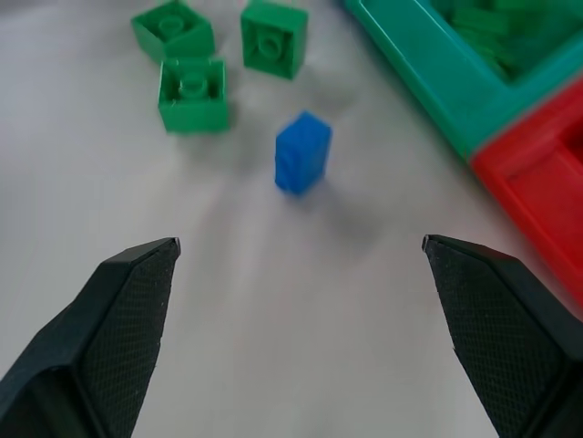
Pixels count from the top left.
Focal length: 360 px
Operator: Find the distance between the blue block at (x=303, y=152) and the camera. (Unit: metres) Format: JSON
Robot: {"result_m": 0.150}
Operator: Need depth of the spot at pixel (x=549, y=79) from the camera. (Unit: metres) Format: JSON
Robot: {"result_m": 0.143}
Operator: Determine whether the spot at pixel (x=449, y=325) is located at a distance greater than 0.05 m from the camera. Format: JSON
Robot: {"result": true}
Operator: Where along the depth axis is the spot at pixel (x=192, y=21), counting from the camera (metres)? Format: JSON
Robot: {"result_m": 0.207}
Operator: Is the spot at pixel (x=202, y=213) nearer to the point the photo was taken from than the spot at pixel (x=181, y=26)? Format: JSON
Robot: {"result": true}
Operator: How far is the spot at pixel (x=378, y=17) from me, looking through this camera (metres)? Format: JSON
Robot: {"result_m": 0.200}
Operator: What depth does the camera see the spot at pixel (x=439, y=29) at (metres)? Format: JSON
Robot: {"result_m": 0.178}
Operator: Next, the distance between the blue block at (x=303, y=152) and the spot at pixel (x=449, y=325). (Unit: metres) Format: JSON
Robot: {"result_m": 0.087}
